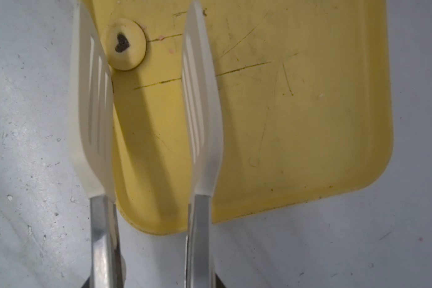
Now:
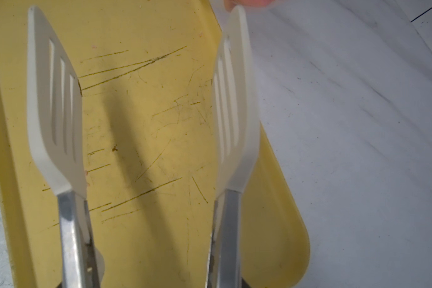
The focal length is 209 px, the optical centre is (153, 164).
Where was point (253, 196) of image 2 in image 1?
[343, 97]
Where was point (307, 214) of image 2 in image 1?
[392, 128]
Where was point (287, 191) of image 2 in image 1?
[386, 96]
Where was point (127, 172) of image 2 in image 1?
[213, 45]
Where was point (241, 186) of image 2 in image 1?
moved
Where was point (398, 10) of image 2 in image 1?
out of view
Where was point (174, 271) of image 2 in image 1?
[245, 155]
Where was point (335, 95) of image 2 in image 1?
out of view
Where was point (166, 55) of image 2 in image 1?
out of view
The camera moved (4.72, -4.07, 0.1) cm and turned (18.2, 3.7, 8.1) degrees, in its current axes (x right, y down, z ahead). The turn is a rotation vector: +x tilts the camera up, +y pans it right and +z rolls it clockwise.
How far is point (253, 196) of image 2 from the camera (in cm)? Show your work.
Match in image 1: (343, 97)
Lens distortion: small
With the camera's turn undone = (343, 97) rotated by (-18.2, -3.7, -8.1) degrees = (304, 145)
Disparity in x = 304 - 253 = 51 px
Pixels from centre = 304 - 153 = 151 px
Depth = (focal length · move right - pixels from centre · move ahead) / disparity = (209 · 4.72 - 151 · 0.1) / 51 = (986.48 - 15.1) / 51 = 971.38 / 51 = 19.0 cm
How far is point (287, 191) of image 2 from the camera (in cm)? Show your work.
Match in image 1: (386, 96)
Lens distortion: small
With the camera's turn undone = (386, 96) rotated by (-18.2, -3.7, -8.1) degrees = (338, 140)
Disparity in x = 338 - 287 = 51 px
Pixels from centre = 338 - 153 = 185 px
Depth = (focal length · move right - pixels from centre · move ahead) / disparity = (209 · 4.72 - 185 · 0.1) / 51 = (986.48 - 18.5) / 51 = 967.98 / 51 = 19.0 cm
